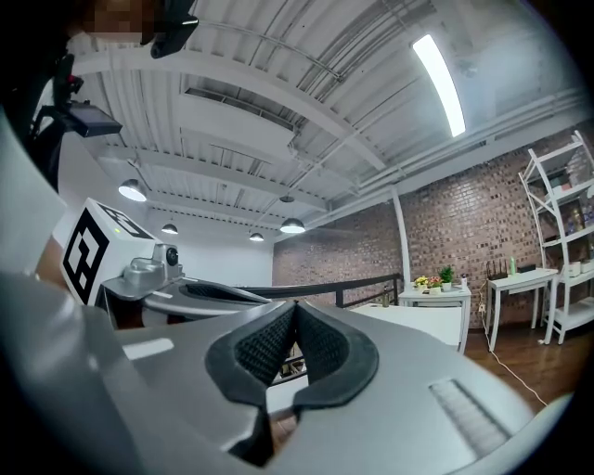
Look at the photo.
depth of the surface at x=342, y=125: 151 centimetres.
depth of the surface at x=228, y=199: 393 centimetres.
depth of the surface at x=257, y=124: 154 centimetres.
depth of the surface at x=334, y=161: 236 centimetres.
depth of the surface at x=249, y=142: 182 centimetres.
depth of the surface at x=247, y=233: 549 centimetres.
